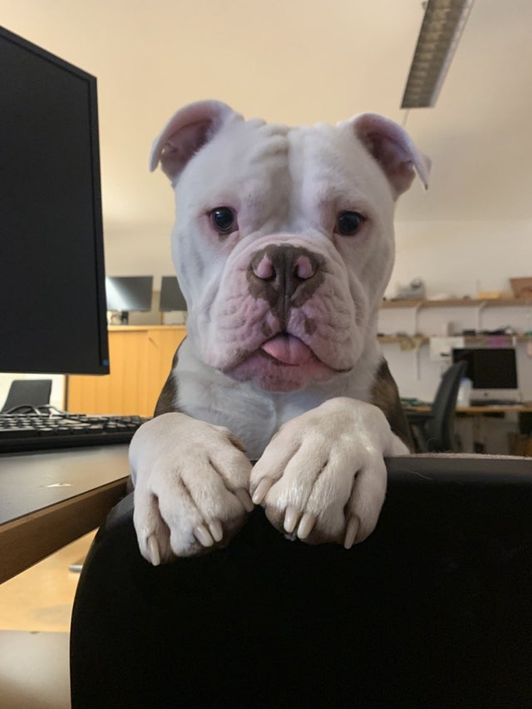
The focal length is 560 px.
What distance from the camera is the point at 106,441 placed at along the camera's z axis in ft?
3.23

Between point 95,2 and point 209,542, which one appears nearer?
point 209,542

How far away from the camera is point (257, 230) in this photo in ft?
2.94

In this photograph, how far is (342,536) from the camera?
0.42 metres

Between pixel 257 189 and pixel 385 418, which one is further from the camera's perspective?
pixel 257 189

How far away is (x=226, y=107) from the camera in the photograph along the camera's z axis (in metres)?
1.03

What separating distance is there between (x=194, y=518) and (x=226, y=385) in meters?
0.47

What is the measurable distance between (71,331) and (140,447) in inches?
19.4

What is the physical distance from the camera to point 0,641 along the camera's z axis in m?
1.15

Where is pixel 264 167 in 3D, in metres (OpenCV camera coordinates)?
(0.00, -0.30, 0.89)

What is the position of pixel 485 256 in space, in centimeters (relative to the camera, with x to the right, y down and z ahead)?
(242, -109, 618)

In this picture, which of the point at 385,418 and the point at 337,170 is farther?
the point at 337,170

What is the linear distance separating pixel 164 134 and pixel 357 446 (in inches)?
27.9

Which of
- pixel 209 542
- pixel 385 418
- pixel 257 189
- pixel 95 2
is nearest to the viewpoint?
pixel 209 542

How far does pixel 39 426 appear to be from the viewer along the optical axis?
0.97 metres

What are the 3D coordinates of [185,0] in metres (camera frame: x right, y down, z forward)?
(-0.40, -1.76, 2.78)

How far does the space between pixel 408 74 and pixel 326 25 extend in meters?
0.71

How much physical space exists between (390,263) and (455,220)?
5.67 m

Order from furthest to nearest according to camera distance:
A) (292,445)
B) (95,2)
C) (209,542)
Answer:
(95,2), (292,445), (209,542)

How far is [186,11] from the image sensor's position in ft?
9.38

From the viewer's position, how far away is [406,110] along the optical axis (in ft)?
12.8

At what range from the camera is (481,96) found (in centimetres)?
371

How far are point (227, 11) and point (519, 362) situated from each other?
4.79m
